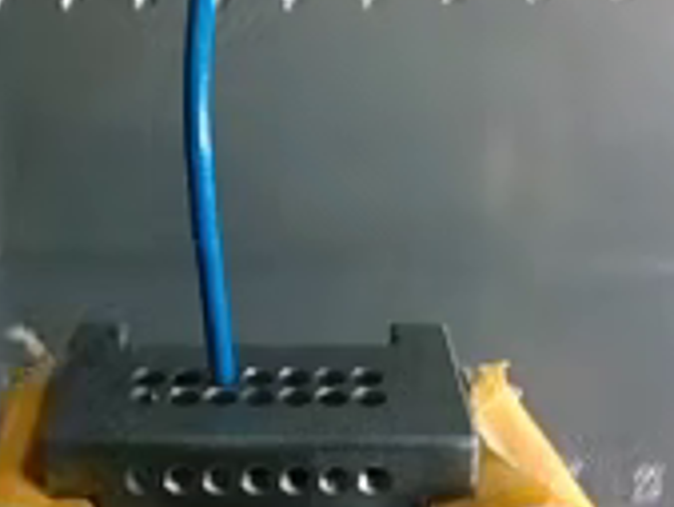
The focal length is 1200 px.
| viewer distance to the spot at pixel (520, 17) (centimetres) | 30.1 |
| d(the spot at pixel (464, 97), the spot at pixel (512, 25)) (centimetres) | 2.1 |
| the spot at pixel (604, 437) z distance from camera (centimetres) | 31.9 |
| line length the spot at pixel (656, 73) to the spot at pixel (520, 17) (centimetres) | 3.5 |
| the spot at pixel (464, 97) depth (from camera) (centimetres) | 30.6 |
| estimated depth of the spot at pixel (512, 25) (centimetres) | 30.2 |
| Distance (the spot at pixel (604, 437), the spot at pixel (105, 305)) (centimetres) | 13.7 |
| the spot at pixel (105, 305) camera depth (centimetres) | 32.8 |
